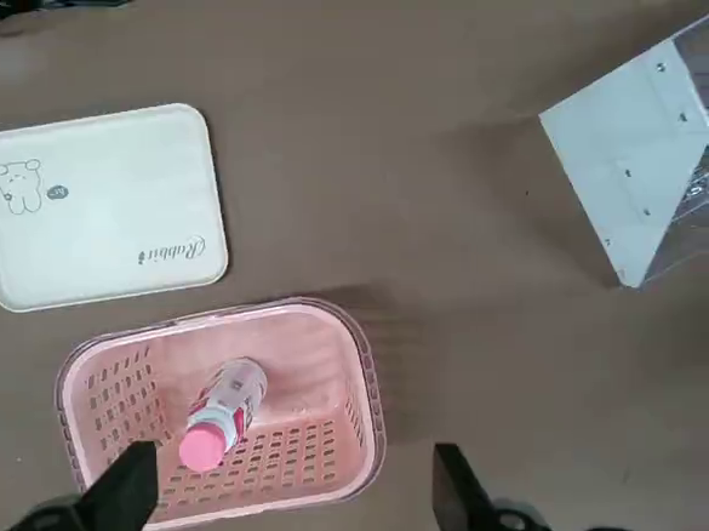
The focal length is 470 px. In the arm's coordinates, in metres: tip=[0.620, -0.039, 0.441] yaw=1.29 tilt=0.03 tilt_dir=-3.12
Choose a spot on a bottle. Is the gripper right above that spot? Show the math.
Bottle: at (230, 399)
Spot straight below the gripper: (325, 302)
Offset right in the image ≈ -0.092 m
Offset up in the image ≈ -0.081 m
Image right, in the arm's axes = (cos(yaw), sin(yaw)) = (cos(1.29), sin(1.29)) = (0.277, 0.961)
Image up, in the arm's axes = (-sin(yaw), cos(yaw)) = (-0.961, 0.277)
Move = offset right × image right + offset up × image up = -0.092 × (0.277, 0.961) + (-0.081) × (-0.961, 0.277) = (0.052, -0.111) m
New position = tip + move = (0.620, -0.039) + (0.052, -0.111) = (0.672, -0.150) m
Distance to move = √(0.052² + (-0.111)²) = 0.123 m
Lined up (within 0.02 m)? 0.123 ≥ 0.02, so no
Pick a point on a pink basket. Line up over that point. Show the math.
Pink basket: at (312, 449)
Spot straight below the gripper: (325, 302)
Offset right in the image ≈ -0.015 m
Offset up in the image ≈ -0.160 m
Image right, in the arm's axes = (cos(yaw), sin(yaw)) = (cos(1.29), sin(1.29)) = (0.277, 0.961)
Image up, in the arm's axes = (-sin(yaw), cos(yaw)) = (-0.961, 0.277)
Move = offset right × image right + offset up × image up = -0.015 × (0.277, 0.961) + (-0.160) × (-0.961, 0.277) = (0.150, -0.059) m
New position = tip + move = (0.620, -0.039) + (0.150, -0.059) = (0.770, -0.098) m
Distance to move = √(0.150² + (-0.059)²) = 0.161 m
Lined up already (within 0.02 m)? 0.161 ≥ 0.02, so no
